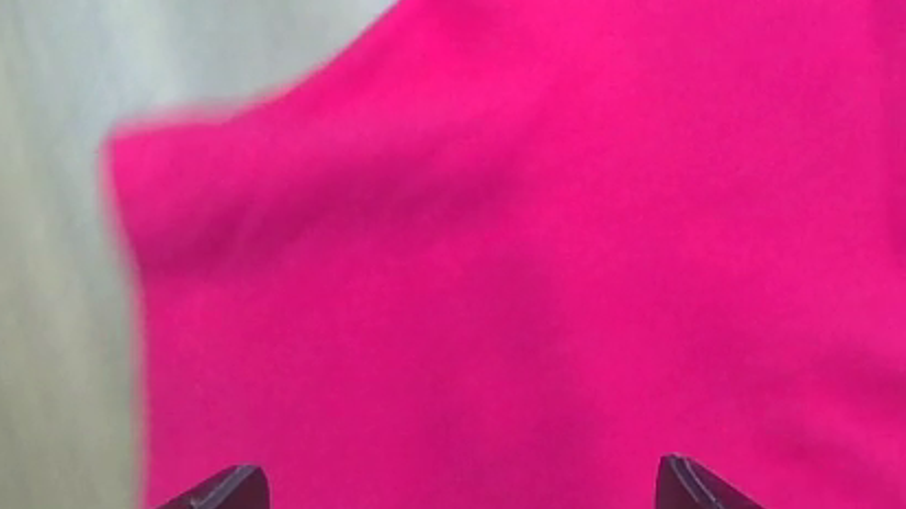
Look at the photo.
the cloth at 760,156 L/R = right
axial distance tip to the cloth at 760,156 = 5.2 in
